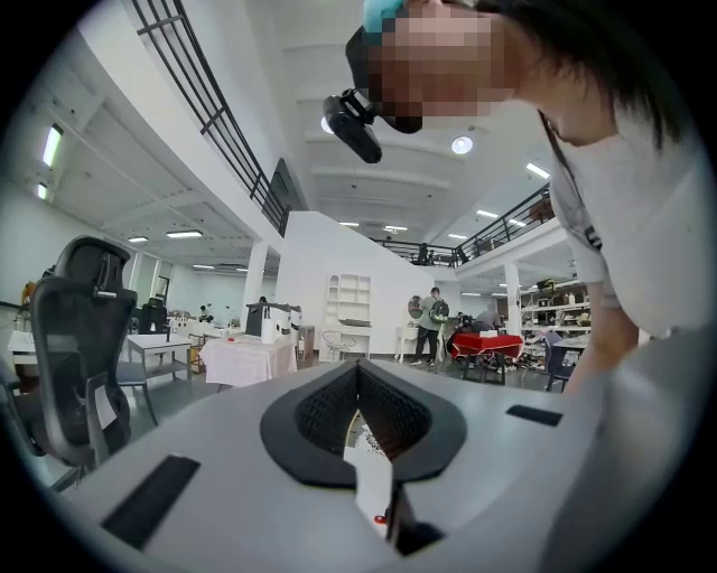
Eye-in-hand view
Pixel (466,351) appears at a camera distance of seven feet.
The 3D distance between pixel (262,372) and pixel (450,282) comes to twenty-one feet.
Looking through the camera, pixel (262,372) is about four feet away.
